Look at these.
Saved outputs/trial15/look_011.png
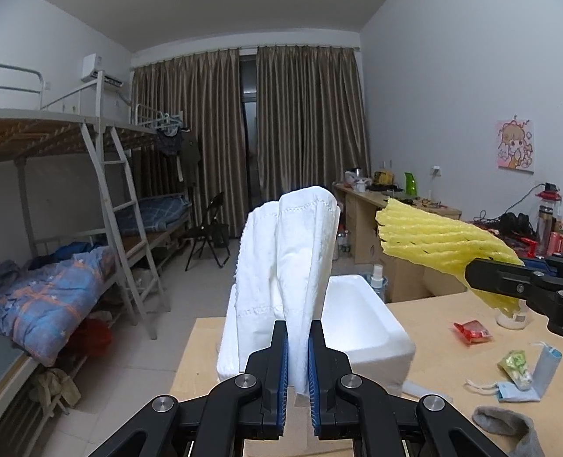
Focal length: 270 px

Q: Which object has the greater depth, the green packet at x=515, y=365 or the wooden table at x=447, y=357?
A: The more distant is the wooden table.
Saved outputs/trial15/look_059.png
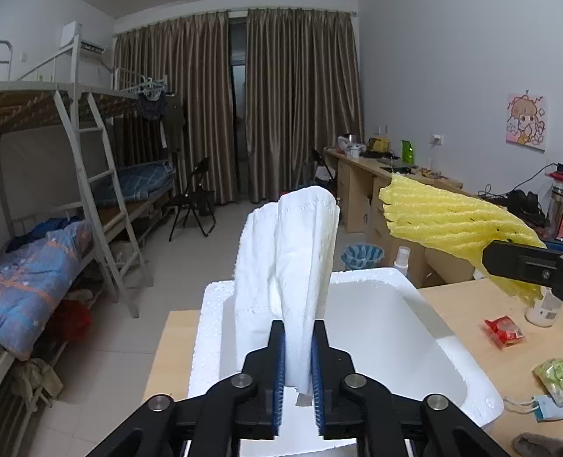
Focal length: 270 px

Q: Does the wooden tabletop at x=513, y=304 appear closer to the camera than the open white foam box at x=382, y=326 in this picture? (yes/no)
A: no
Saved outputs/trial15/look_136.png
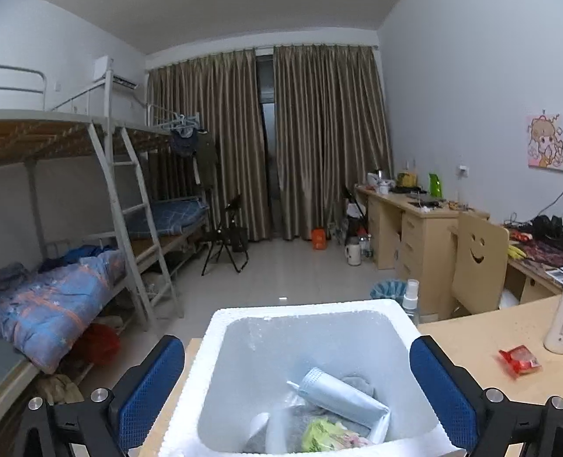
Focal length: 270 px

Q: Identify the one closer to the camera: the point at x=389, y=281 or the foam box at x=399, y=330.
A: The foam box at x=399, y=330, by the look of it.
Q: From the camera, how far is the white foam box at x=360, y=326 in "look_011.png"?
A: It's about 11.9in away.
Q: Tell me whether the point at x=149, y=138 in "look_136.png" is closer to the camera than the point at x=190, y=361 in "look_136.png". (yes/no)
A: no
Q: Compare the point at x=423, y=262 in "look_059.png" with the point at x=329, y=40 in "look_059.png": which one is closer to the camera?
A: The point at x=423, y=262 in "look_059.png" is in front.
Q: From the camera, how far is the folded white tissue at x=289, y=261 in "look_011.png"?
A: Looks like 5.2in.
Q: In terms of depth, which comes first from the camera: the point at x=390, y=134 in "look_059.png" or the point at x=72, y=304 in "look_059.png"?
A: The point at x=72, y=304 in "look_059.png" is closest.
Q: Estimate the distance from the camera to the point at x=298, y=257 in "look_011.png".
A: Around 5.2in.
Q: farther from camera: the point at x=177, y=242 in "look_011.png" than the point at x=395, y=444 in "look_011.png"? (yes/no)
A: yes
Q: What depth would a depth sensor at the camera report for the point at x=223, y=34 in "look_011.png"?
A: Its depth is about 121.0in.
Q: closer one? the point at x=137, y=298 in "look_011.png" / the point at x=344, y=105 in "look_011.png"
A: The point at x=137, y=298 in "look_011.png".
